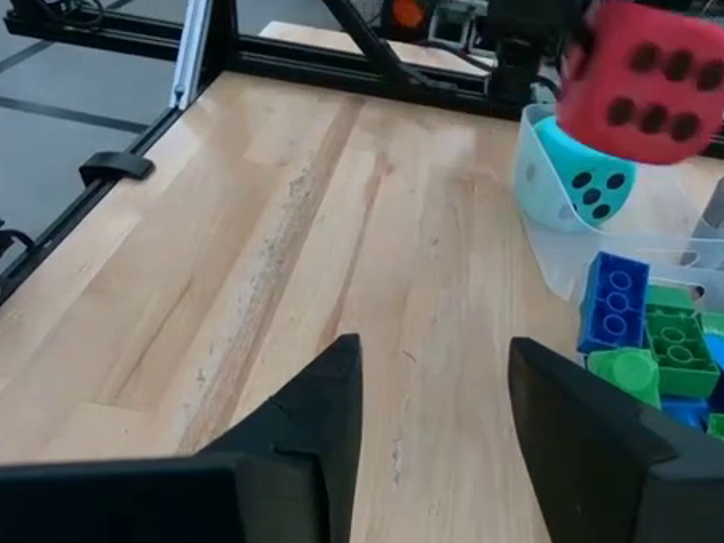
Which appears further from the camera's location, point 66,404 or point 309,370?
point 66,404

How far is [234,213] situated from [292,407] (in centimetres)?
40.5

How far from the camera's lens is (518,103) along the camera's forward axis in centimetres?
61.2

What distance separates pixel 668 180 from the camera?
55.7 cm

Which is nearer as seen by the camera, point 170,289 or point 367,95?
point 170,289

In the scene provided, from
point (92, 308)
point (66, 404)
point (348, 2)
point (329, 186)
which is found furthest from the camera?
point (348, 2)

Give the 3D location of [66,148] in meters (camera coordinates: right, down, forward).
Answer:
(-1.085, -0.455, 1.959)

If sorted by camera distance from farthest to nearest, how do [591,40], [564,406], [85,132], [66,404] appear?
[85,132] → [66,404] → [591,40] → [564,406]

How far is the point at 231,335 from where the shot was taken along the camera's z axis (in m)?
0.366

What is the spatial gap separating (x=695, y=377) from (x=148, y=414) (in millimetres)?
313

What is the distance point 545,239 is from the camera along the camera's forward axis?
43.9 cm

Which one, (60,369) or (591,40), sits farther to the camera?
(60,369)

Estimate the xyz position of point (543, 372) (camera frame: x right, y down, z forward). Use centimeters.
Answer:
(3.0, 1.7, 8.5)

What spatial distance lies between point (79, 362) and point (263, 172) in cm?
24.2

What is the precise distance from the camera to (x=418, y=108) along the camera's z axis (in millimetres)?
630

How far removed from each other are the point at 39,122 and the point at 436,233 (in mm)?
2143

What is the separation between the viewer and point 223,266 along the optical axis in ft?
1.353

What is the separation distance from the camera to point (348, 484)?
0.278 ft

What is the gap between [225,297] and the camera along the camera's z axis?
39.0 centimetres

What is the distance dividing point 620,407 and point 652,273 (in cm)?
31.0

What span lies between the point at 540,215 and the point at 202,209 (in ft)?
0.968

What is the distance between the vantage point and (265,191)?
48.6 cm

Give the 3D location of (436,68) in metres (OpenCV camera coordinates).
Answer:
(0.097, -0.265, 0.669)
